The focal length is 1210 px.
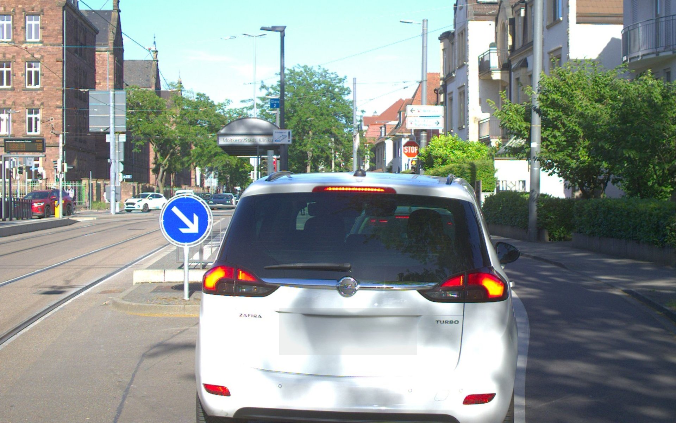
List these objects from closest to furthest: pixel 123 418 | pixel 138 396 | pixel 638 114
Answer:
1. pixel 123 418
2. pixel 138 396
3. pixel 638 114

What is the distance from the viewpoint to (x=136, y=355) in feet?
36.8

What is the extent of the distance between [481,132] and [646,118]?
126 feet

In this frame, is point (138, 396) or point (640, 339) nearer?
point (138, 396)

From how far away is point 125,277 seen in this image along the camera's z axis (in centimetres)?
2064

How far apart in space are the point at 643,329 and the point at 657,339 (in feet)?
3.03

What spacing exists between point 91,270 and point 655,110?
13.7 metres

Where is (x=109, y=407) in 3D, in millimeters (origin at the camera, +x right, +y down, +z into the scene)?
(-1599, 1404, 8527)

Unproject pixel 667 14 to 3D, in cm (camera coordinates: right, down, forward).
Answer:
(1043, -603, 3798)

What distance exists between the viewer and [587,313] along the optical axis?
15.7 meters

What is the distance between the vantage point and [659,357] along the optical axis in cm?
1174

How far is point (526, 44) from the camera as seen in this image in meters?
62.6

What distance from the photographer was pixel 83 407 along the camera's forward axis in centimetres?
845

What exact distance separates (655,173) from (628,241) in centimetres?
232

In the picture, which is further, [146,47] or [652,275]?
[146,47]

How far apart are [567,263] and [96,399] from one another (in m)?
18.3

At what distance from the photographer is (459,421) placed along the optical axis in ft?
20.3

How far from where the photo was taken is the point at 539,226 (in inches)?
1423

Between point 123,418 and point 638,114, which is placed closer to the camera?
point 123,418

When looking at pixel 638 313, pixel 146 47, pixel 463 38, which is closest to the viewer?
pixel 638 313

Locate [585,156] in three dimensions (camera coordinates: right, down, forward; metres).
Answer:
(7.75, -1.57, 37.47)

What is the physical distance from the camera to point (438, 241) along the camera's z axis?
6.31m

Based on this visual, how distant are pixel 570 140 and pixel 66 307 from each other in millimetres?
21802
